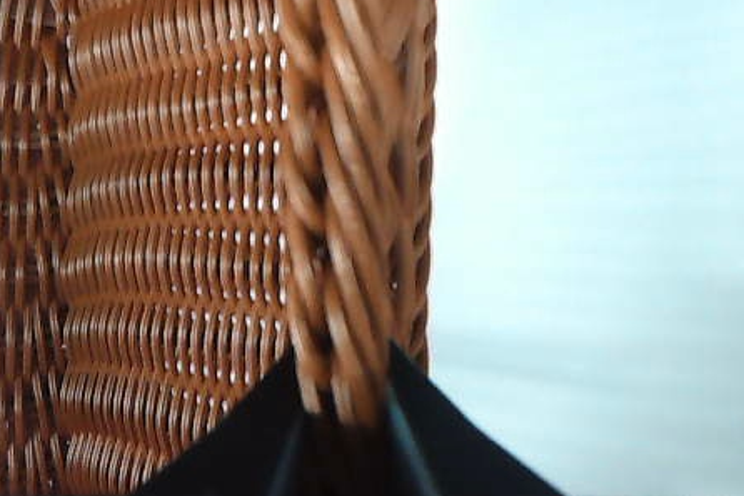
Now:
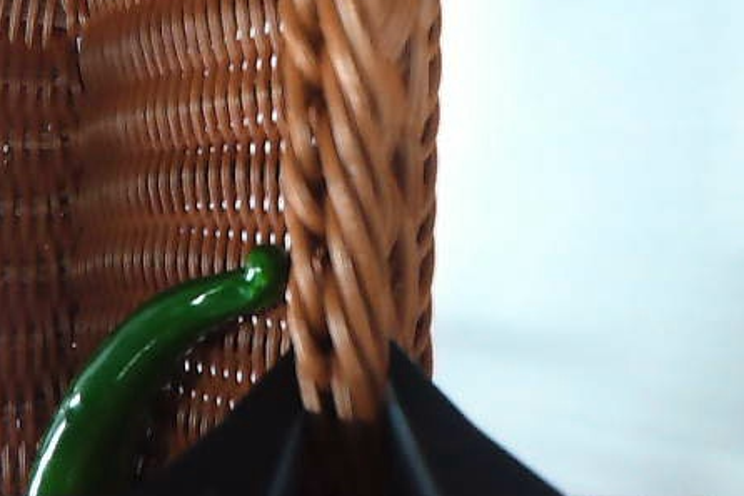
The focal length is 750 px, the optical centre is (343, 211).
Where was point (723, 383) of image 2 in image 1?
out of view
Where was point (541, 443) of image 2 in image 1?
[557, 449]
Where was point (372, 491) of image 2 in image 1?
on the gripper
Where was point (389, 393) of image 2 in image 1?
on the gripper
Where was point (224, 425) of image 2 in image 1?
on the gripper
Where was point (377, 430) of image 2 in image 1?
on the gripper
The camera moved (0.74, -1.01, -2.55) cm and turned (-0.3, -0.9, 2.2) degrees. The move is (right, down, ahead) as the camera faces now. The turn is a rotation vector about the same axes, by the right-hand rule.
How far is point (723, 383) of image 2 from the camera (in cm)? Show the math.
Match in image 1: out of view, so can't triangulate
Depth by eye ≈ 27.0 cm
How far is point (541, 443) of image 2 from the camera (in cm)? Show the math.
Match in image 1: (557, 449)
Lens distortion: small
Corrected for the turn = (557, 449) rotated by (0.3, 0.9, -2.2) degrees = (578, 437)
Disparity in x = 578 − 541 = 37 px
Pixels from centre = 578 − 343 = 235 px
Depth = (focal length × move right − pixels from centre × move ahead) ÷ disparity = (750 × 0.74 − 235 × (-2.55)) ÷ 37 = (555 − (-599.25)) ÷ 37 = 1154.25 ÷ 37 = 31.2 cm
